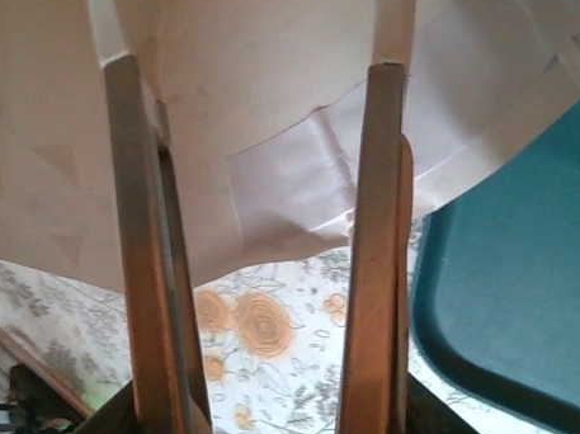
Which way must you shift to be aligned with the smooth dark teal tray at (564, 289): left or right?
right
Along the direction of approach, how far does the smooth dark teal tray at (564, 289) lie ahead of the tips? Answer in centimeters. Leave out the unit.
9.0
